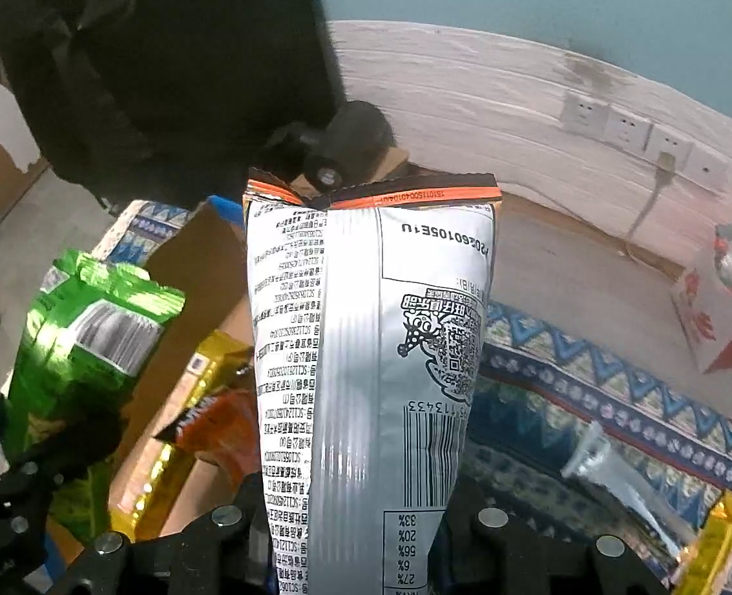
* **pixel of the slick silver-backed snack bag:** column 370, row 391
